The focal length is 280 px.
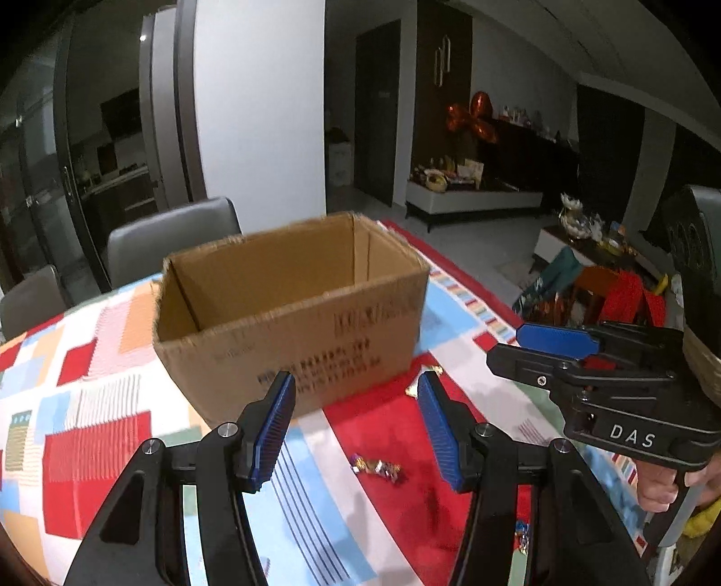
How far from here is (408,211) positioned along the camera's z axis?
100.22 inches

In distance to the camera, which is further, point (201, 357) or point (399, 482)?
point (399, 482)

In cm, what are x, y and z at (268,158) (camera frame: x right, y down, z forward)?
(-41.2, -68.9, 111.5)

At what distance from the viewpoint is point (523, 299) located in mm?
594

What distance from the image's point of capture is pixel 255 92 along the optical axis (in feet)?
2.900

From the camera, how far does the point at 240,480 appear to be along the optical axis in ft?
0.202

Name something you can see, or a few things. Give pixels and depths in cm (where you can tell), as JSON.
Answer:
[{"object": "foil-wrapped candy", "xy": [375, 465], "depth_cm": 23.5}, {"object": "cardboard box", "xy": [293, 333], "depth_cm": 19.9}, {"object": "tablecloth", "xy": [89, 450]}]

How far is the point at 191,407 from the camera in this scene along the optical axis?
0.908ft

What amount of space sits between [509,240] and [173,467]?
111.21 inches

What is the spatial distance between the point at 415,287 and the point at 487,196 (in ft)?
8.808

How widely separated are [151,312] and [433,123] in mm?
2570

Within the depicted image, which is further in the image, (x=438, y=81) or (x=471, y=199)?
(x=471, y=199)

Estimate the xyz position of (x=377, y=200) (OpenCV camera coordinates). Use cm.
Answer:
(22.8, -120.3, 297.6)

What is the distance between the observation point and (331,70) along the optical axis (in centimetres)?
249.0

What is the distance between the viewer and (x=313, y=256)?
13.20 inches

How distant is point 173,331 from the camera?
20.7cm

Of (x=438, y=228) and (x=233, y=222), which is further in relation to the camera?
(x=438, y=228)

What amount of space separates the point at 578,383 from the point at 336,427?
0.791ft
